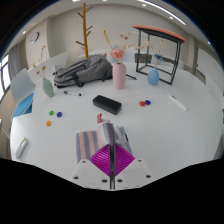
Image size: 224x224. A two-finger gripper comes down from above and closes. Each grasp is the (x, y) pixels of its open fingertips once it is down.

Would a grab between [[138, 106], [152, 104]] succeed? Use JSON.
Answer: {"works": false, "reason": "slips"}

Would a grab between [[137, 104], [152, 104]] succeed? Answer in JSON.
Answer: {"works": true}

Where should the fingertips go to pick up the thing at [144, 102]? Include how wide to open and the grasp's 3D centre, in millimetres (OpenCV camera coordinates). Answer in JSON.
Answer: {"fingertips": [[137, 104], [151, 103]], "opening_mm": 82, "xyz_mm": [162, -39, 412]}

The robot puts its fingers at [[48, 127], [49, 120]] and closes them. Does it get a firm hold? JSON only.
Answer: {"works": true}

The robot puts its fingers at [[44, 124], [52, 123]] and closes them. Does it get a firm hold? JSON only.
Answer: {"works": true}

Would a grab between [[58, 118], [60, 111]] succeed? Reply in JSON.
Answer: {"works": true}

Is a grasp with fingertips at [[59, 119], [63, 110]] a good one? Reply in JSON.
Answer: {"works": false, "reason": "slips"}

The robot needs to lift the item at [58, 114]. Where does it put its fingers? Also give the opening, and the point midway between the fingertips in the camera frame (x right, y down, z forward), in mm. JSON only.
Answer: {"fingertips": [[57, 119], [61, 110]], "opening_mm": 58, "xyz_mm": [-257, 16, 373]}

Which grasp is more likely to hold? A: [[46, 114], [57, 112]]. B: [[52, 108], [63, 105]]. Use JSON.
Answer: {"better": "A", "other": "misses"}

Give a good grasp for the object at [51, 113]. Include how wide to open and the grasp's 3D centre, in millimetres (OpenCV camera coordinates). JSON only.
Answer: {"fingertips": [[48, 116], [54, 110]], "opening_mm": 45, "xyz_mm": [-321, 8, 382]}

